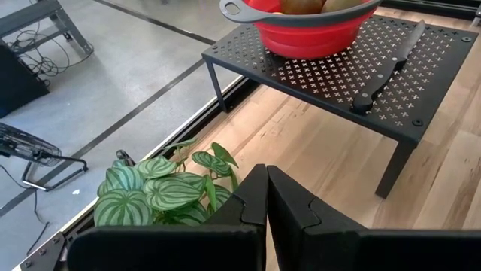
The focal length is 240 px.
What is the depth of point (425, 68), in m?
0.292
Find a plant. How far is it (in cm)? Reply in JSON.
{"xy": [151, 194], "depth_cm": 23.9}
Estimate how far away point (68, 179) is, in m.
1.570
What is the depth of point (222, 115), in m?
0.487
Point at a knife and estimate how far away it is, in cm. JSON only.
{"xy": [394, 63], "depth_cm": 29.2}
